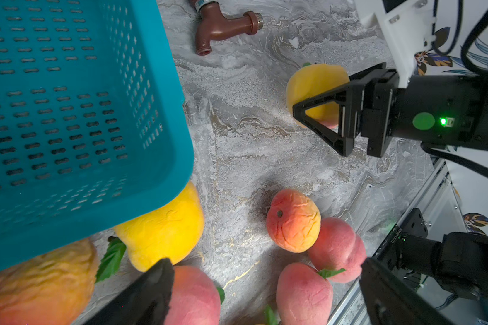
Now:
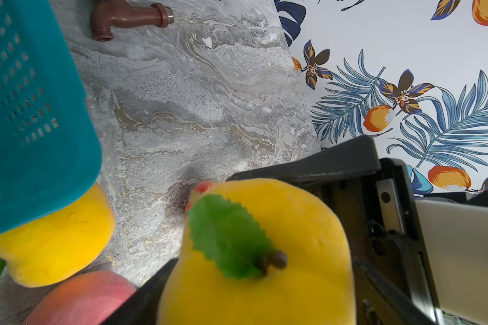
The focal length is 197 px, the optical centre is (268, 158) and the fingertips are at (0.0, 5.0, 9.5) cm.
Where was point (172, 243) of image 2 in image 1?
[253, 249]
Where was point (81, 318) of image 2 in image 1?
[173, 312]
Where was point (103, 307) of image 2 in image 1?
[190, 306]
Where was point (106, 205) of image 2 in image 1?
[198, 205]
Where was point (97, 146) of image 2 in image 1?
[191, 149]
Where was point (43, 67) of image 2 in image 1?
[154, 77]
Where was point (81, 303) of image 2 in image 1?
[173, 297]
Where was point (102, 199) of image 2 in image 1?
[195, 200]
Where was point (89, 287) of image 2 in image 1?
[181, 281]
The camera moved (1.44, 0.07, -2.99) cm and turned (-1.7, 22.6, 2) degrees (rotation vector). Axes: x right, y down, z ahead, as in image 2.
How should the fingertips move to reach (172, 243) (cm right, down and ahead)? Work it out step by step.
In image 1: (253, 249)
Lens distortion: small
With the camera's turn undone = (253, 249) rotated by (1.7, -22.6, -2) degrees = (172, 254)
Disparity in y = 254 - 243 = 11 px
Pixels from centre = 254 - 158 = 96 px
Depth = (focal length * move down - pixels from centre * move ahead) / disparity = (197 * 0.07 - 96 * (-2.99)) / 11 = (13.79 - (-287.04)) / 11 = 300.83 / 11 = 27.3 cm
Right of the camera ≈ -13.4 cm
Down from the camera ≈ 11.0 cm
Offset = (right, down, depth) - fingertips = (-13.4, 11.0, 27.3) - (0.0, 5.0, 9.5) = (-13.4, 6.0, 17.8) cm
Between the fingers? no
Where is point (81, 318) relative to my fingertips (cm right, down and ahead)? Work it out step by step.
In image 1: (173, 312)
Lens distortion: small
With the camera's turn undone = (173, 312) rotated by (1.7, -22.6, -2) degrees = (60, 358)
Disparity in y = 358 - 318 = 40 px
Pixels from centre = 358 - 158 = 200 px
Depth = (focal length * move down - pixels from centre * move ahead) / disparity = (197 * 0.07 - 200 * (-2.99)) / 40 = (13.79 - (-598)) / 40 = 611.79 / 40 = 15.3 cm
Right of the camera ≈ -14.5 cm
Down from the camera ≈ 11.7 cm
Offset = (right, down, depth) - fingertips = (-14.5, 11.7, 15.3) - (0.0, 5.0, 9.5) = (-14.5, 6.7, 5.8) cm
Between the fingers? no
